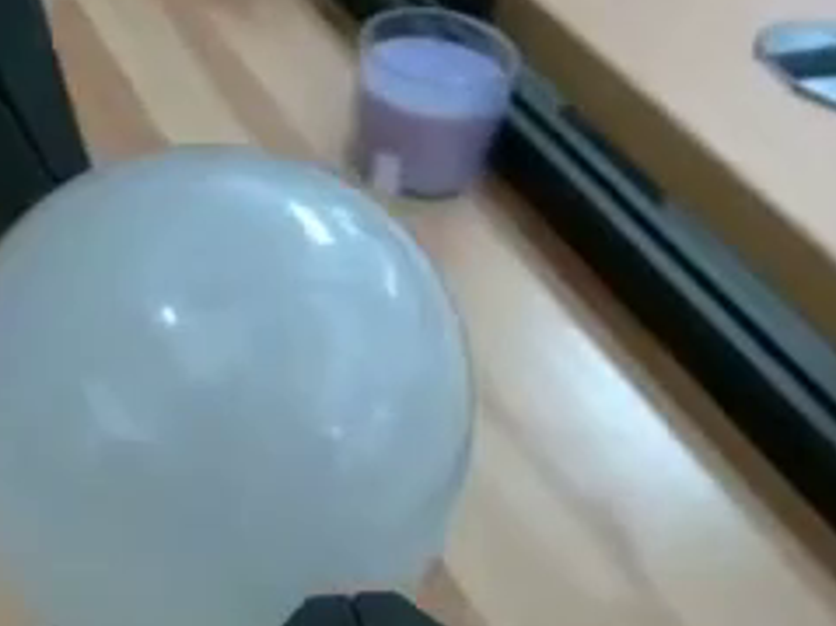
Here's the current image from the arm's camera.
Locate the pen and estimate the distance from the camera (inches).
not visible
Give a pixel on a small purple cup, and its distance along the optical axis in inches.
(435, 85), 14.2 in
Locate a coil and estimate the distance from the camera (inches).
not in frame
